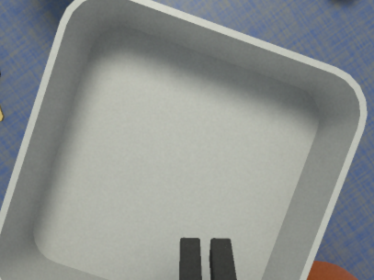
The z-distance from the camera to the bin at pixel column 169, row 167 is 26.0 cm.
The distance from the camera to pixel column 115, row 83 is 25.7 cm.
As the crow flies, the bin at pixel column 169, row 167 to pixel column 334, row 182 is 12.4 cm.
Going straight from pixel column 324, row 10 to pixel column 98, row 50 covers 18.9 cm.
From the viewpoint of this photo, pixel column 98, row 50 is 25.6 cm away.
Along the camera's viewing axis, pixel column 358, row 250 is 27.1 cm out.
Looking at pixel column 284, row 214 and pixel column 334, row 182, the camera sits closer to pixel column 334, row 182.
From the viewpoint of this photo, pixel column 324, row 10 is 26.7 cm away.
